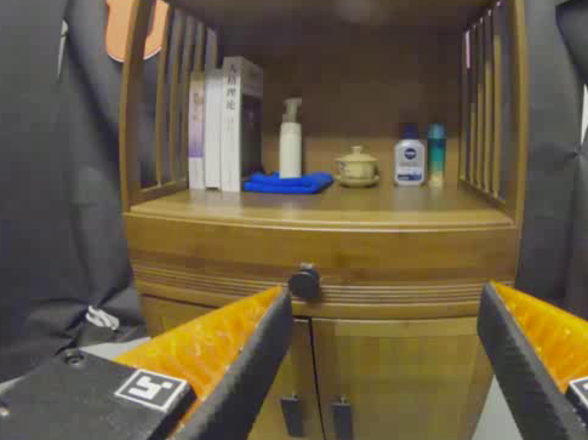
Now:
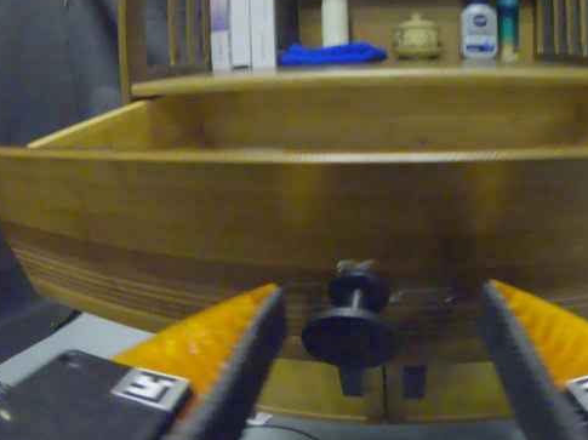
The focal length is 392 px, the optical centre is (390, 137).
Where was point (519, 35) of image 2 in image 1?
[446, 162]
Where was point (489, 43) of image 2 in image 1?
[417, 172]
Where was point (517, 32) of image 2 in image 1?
[444, 159]
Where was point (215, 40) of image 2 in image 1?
[191, 164]
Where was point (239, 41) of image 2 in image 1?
[211, 168]
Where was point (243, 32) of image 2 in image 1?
[214, 160]
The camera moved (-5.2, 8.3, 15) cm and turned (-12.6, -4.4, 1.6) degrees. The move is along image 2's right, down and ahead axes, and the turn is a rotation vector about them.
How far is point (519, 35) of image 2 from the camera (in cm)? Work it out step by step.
Same point in image 1: (446, 162)
Lens distortion: too large to triangulate
Depth by eye ≈ 64.9 cm
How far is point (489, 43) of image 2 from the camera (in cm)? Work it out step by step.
Same point in image 1: (417, 172)
Lens distortion: too large to triangulate
Depth by eye ≈ 62.2 cm
